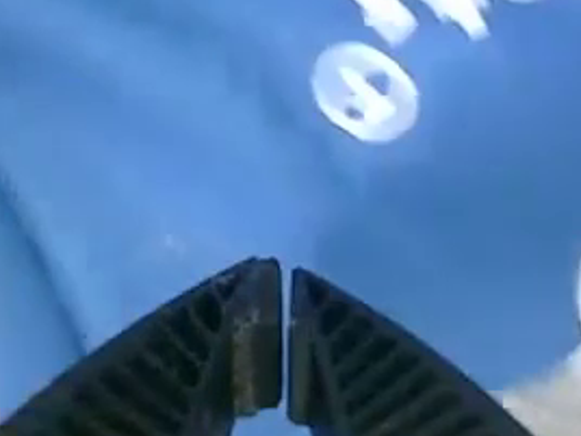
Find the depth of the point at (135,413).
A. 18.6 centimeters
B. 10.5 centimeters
B
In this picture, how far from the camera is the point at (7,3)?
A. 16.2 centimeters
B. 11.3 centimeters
A
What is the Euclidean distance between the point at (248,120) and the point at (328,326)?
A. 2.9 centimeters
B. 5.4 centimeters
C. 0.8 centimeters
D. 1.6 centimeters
B
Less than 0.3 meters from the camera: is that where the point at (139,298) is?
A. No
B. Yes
B
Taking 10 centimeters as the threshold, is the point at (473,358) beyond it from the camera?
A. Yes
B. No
A
